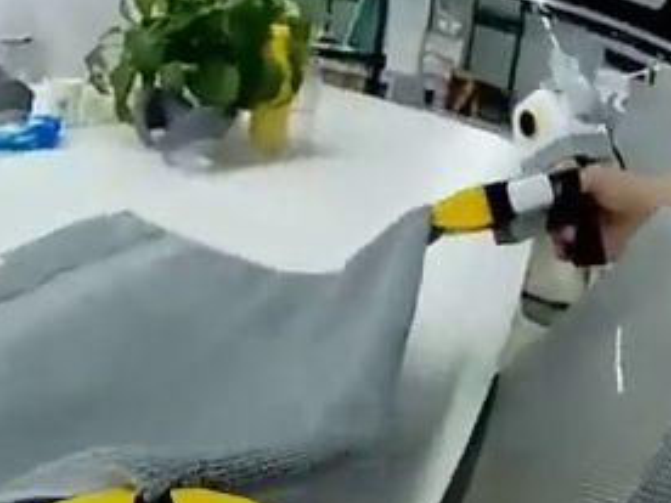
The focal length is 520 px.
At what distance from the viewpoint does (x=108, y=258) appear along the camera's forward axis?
396mm

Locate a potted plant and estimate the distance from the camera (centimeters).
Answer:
(203, 64), 71.2 centimeters

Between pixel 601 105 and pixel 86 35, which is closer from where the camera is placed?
pixel 601 105

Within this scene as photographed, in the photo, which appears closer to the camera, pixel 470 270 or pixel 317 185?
pixel 470 270

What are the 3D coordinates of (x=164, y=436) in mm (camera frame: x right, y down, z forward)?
(-87, 100, 251)

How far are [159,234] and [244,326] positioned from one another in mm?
164

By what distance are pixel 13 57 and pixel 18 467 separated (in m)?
3.30

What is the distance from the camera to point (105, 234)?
43.5cm

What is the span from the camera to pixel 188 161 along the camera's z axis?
0.70 metres

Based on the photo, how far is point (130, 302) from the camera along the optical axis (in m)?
0.34

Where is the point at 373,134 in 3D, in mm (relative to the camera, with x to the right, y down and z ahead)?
(95, -266, 1178)

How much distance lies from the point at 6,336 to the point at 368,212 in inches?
19.16

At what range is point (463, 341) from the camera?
44.5 cm

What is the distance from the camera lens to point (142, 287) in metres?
0.37

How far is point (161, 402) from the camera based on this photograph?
0.28 meters

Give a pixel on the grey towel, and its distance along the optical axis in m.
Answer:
[117, 368], 0.286 m

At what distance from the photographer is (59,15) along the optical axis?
2.64m

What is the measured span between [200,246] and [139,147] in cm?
35.9

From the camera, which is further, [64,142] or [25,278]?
[64,142]
